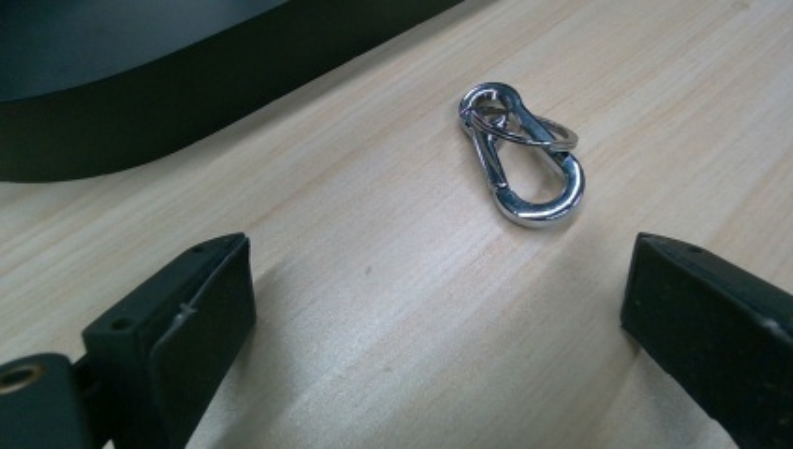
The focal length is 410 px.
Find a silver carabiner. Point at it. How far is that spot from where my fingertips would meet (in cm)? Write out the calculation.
Where the fingertips would meet: pixel (431, 251), depth ≈ 11.4 cm
Silver carabiner: pixel (490, 105), depth ≈ 12.5 cm
Forward = object depth - fingertip depth = 12.5 - 11.4 = 1.1 cm
Right of the fingertips ≈ 2.0 cm
Down from the fingertips ≈ -4.4 cm
Total distance = √(forward² + right² + down²) = √(1.1² + 2.0² + (-4.4)²) = 5.0 cm
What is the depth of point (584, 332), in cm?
9.8
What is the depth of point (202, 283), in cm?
6.9
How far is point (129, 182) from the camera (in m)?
0.12
